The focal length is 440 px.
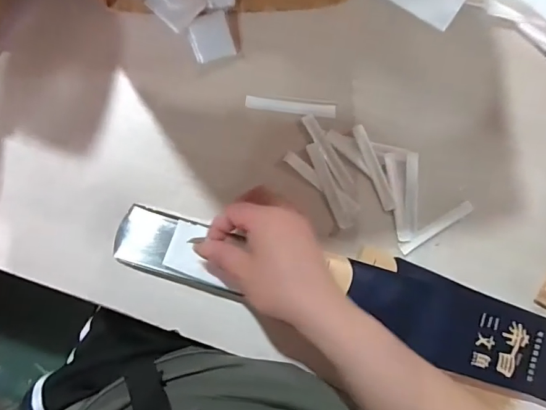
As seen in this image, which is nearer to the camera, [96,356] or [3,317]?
[96,356]

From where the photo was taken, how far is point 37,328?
102.7 cm

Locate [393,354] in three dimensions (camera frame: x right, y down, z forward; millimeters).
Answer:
(84, 105, 310)

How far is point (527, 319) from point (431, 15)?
32.4 centimetres

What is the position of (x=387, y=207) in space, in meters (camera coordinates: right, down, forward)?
(0.116, 0.003, 0.450)

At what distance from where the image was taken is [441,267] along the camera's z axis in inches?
17.50

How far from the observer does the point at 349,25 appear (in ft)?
1.507

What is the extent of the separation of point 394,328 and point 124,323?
0.259 metres

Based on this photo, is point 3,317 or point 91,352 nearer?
point 91,352

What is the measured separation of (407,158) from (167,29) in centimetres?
26.9

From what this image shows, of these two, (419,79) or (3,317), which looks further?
(3,317)

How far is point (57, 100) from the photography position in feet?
1.390

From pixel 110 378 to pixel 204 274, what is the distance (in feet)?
0.435

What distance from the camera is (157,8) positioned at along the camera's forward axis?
0.422 metres

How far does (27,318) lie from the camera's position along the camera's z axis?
1014 millimetres

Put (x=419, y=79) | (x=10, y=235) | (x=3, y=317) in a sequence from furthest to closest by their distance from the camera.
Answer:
(x=3, y=317), (x=419, y=79), (x=10, y=235)

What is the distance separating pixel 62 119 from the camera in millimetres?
421

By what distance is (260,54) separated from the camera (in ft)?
1.486

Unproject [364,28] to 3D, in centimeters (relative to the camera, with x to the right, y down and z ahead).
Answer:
(9.6, -18.4, 46.4)

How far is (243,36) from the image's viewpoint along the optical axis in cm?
45.0

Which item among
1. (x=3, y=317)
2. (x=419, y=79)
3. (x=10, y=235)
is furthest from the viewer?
(x=3, y=317)

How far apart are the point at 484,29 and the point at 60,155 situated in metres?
0.450

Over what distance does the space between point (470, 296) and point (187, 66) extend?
1.171 ft
